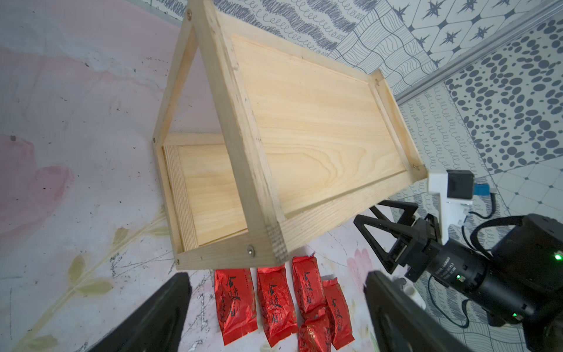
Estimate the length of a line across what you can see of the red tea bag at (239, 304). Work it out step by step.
Physical span ~ 5.5 cm
Edges: (216, 308), (255, 303)
Span in pixels = sqrt((255 - 216)**2 + (308 - 303)**2) = 39 px
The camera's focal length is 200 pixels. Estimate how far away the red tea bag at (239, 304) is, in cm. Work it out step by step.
Depth = focal length * physical span / span in pixels = 200 * 5.5 / 39 = 28.2 cm
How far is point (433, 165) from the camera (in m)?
0.67
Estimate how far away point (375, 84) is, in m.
0.32
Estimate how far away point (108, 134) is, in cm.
27.0
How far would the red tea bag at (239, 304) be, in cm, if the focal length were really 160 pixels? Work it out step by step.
Depth = focal length * physical span / span in pixels = 160 * 5.5 / 39 = 22.6 cm
